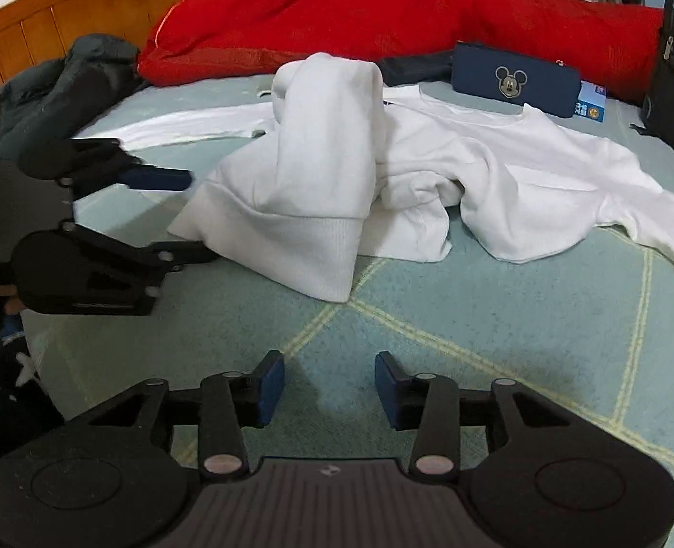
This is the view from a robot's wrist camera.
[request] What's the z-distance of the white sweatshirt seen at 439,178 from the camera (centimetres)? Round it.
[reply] Depth: 20 cm.
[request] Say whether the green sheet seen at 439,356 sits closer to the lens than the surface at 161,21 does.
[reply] Yes.
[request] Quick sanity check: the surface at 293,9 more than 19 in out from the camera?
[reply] Yes.
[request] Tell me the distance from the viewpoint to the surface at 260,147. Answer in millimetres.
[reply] That's 210 mm.
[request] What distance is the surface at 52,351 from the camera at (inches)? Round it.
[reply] Estimated at 7 in.
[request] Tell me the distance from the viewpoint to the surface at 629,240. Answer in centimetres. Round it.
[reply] Approximately 19 cm.
